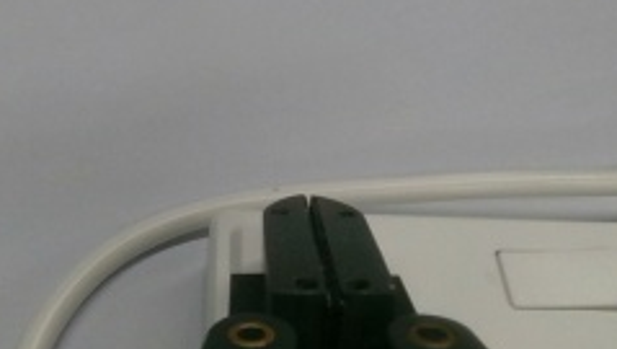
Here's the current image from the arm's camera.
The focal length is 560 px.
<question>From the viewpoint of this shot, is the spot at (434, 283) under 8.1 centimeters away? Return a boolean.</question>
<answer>false</answer>
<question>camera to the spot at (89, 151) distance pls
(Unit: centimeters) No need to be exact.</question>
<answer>Relative to the camera, the spot at (89, 151) sits at a depth of 15 centimeters.</answer>
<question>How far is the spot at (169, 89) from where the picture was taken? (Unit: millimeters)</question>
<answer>In camera coordinates, the spot at (169, 89) has a depth of 174 millimeters.</answer>
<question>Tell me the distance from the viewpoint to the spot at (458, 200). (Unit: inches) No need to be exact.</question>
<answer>The range from the camera to the spot at (458, 200) is 6 inches.</answer>
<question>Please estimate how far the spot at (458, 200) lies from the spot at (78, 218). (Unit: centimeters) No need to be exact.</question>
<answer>The real-world distance between the spot at (458, 200) and the spot at (78, 218) is approximately 10 centimeters.</answer>
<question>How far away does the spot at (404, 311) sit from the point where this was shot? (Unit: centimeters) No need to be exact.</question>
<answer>The spot at (404, 311) is at a depth of 9 centimeters.</answer>
